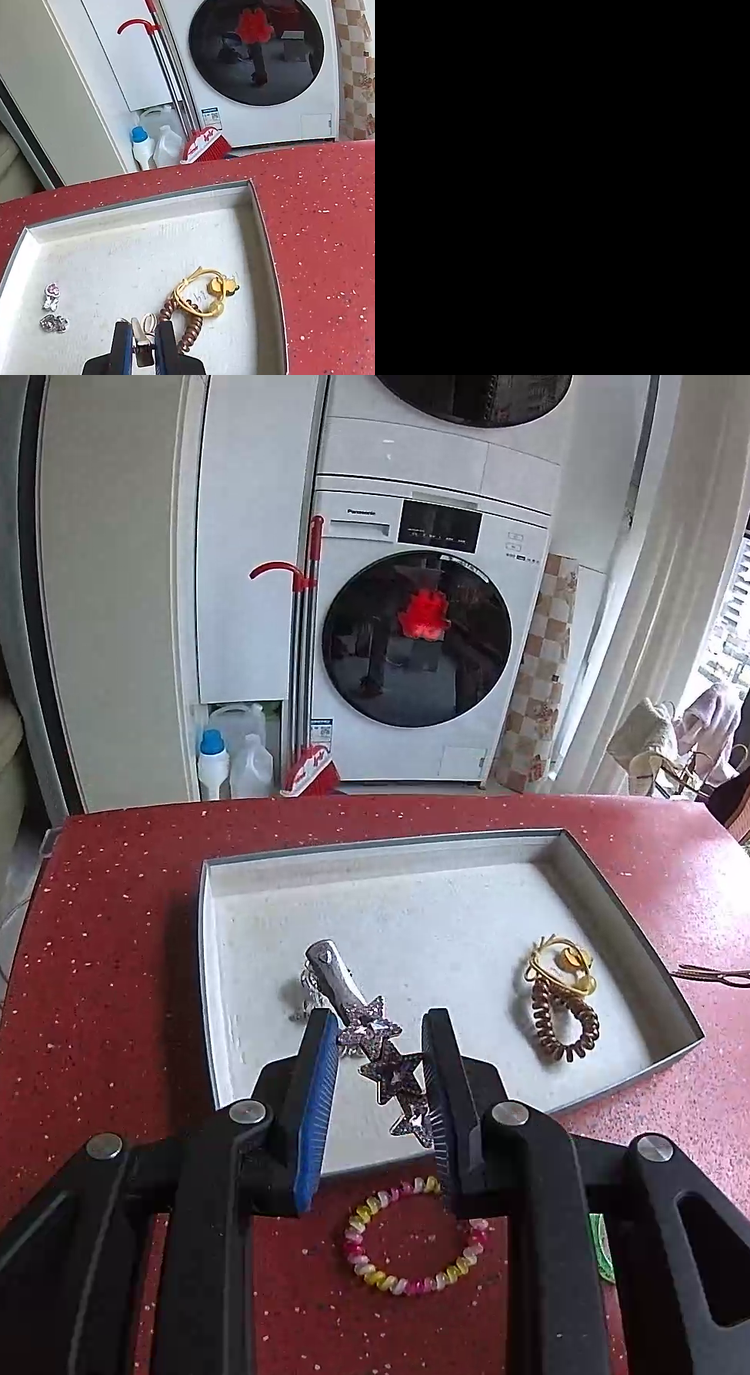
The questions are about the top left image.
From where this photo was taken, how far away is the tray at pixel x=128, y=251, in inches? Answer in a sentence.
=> The tray at pixel x=128, y=251 is at a depth of 13.7 in.
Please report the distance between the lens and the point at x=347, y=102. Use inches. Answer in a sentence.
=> The z-distance from the camera to the point at x=347, y=102 is 48.7 in.
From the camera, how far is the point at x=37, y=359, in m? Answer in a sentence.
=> Along the camera's viewing axis, the point at x=37, y=359 is 0.260 m out.
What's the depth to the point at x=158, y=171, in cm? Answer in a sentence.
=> The point at x=158, y=171 is at a depth of 46.1 cm.
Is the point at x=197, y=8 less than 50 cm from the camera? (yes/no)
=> no
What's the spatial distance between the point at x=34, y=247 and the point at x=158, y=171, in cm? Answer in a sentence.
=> Between the point at x=34, y=247 and the point at x=158, y=171, the distance is 20.5 cm.
